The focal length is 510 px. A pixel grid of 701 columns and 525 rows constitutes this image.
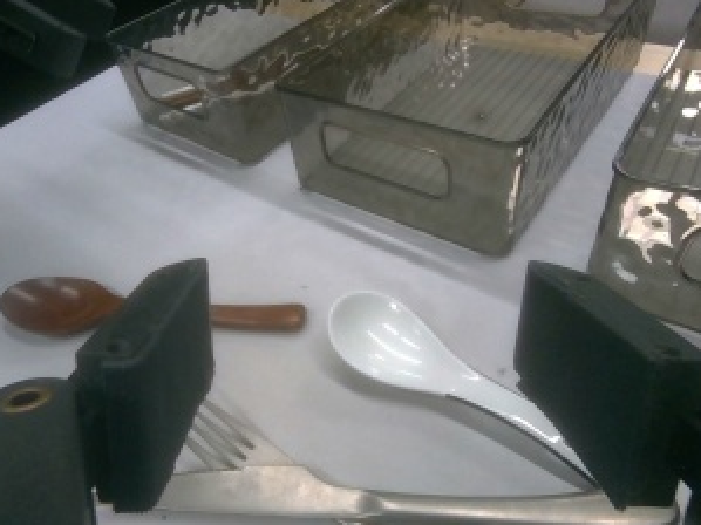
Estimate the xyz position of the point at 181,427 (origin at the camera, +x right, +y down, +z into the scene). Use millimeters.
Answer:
(-27, 27, 81)

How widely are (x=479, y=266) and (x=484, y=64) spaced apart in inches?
9.27

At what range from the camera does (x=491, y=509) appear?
195 millimetres

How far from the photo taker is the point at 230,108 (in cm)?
34.7

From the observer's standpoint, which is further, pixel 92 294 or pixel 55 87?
pixel 55 87

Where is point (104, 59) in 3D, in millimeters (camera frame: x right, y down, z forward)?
(-291, -240, 579)

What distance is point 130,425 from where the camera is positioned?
6.6cm

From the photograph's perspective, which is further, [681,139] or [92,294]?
[681,139]

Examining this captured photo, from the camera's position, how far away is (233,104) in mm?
344

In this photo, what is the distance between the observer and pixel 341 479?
215 millimetres

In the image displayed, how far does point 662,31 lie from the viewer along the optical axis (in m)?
0.446

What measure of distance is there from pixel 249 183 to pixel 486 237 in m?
0.175

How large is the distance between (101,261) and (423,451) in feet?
0.779

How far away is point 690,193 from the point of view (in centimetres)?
20.1

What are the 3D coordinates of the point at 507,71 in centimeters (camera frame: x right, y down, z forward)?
(13.0, -15.9, 43.0)

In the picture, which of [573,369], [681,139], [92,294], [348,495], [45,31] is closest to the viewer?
[573,369]

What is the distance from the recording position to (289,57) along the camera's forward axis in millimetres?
363

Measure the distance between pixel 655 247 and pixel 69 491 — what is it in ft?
0.777

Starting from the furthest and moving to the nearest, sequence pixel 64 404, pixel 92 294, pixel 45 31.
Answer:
1. pixel 92 294
2. pixel 45 31
3. pixel 64 404

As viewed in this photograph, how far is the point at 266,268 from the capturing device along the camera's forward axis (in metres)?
0.306

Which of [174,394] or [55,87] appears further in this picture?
[55,87]

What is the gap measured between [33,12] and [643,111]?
11.17 inches
